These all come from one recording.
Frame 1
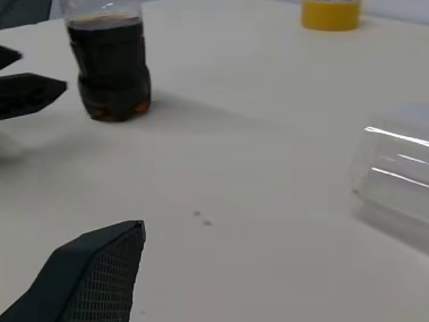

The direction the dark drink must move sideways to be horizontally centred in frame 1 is right.
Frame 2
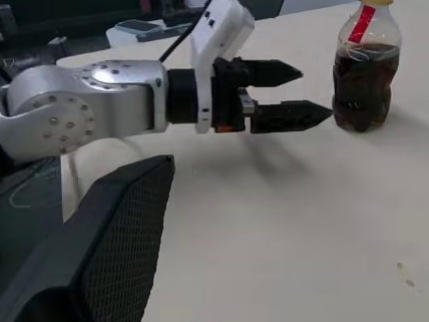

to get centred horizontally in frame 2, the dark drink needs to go left.
